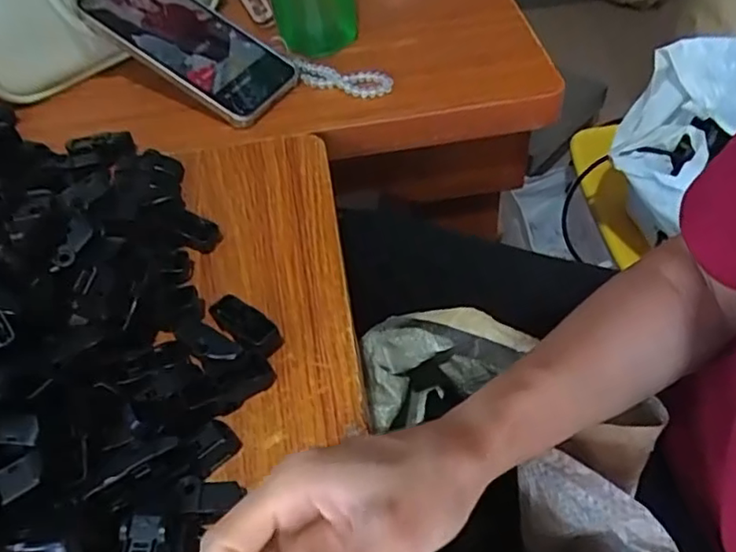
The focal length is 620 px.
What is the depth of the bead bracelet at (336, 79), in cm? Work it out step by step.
Edges: (297, 72), (393, 89)
Actual size: about 8.1 cm
Size in pixels = sqrt((393 - 297)^2 + (89 - 72)^2) = 97 px
Distance from the camera = focal length * actual size / size in pixels = 620 * 8.1 / 97 = 51.8 cm
